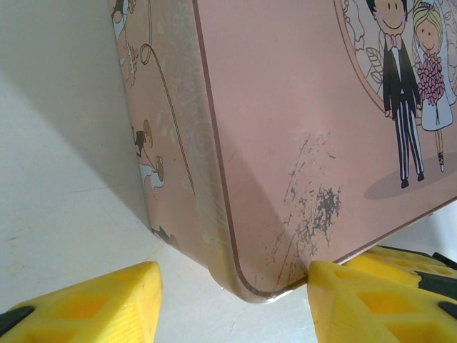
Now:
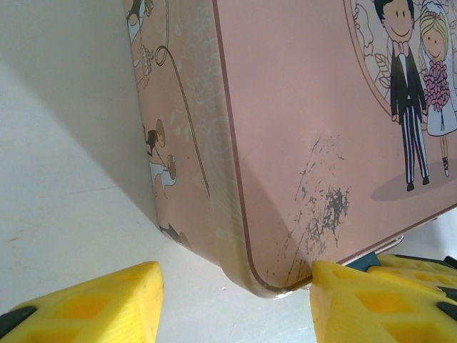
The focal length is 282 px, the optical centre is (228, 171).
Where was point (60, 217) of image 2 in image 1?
[59, 217]
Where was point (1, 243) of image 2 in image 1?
[0, 242]
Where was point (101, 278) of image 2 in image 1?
[100, 275]
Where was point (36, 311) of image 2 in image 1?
on the gripper
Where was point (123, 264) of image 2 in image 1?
[122, 263]
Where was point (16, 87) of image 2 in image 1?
[15, 87]
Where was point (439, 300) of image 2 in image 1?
on the gripper
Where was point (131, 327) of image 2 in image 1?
on the gripper
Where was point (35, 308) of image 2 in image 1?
on the gripper
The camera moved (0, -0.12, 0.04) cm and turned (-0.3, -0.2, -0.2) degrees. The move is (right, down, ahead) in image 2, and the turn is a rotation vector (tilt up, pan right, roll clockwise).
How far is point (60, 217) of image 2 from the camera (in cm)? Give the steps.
Match in image 1: (59, 217)
Lens distortion: small
Corrected for the turn = (59, 217) rotated by (0.3, 0.2, 0.2) degrees = (60, 215)
Disparity in y = 215 − 217 = -2 px, too small to triangulate
Depth ≈ 12.6 cm
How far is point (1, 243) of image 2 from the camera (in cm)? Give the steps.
Match in image 1: (0, 242)
Lens distortion: small
Corrected for the turn = (0, 242) rotated by (0.3, 0.2, 0.2) degrees = (2, 239)
Disparity in y = 239 − 243 = -4 px, too small to triangulate
Depth ≈ 11.5 cm
